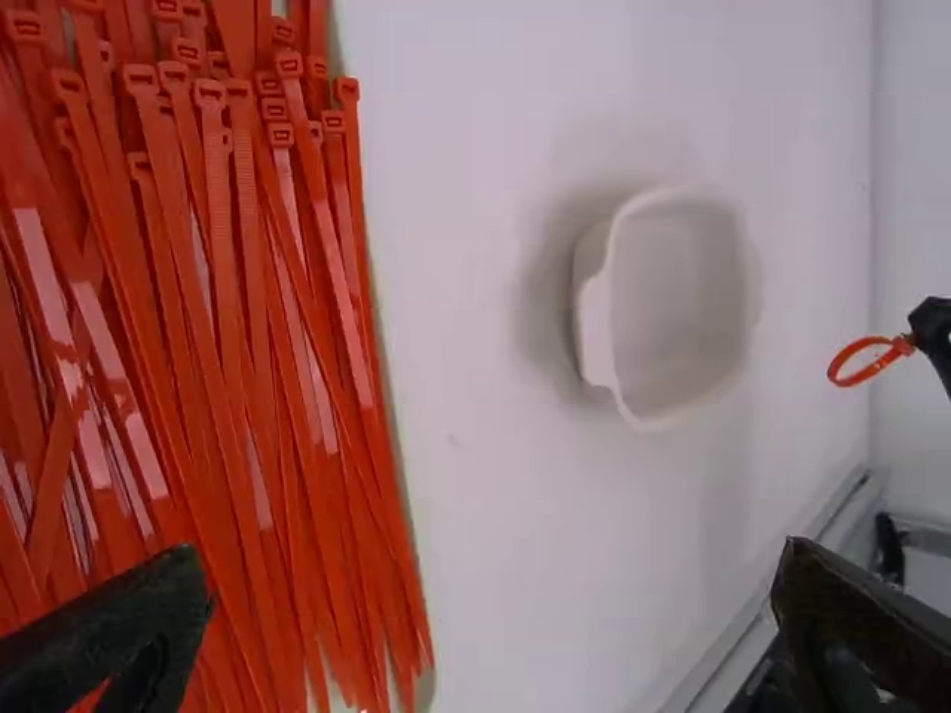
Q: gripper has to go right for the white bowl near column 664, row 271? Return a boolean.
A: true
Q: How far must I push the gripper forward so the fingertips line up with the white bowl? (in cm) Answer in a sentence.
A: The white bowl is 34.0 cm ahead.
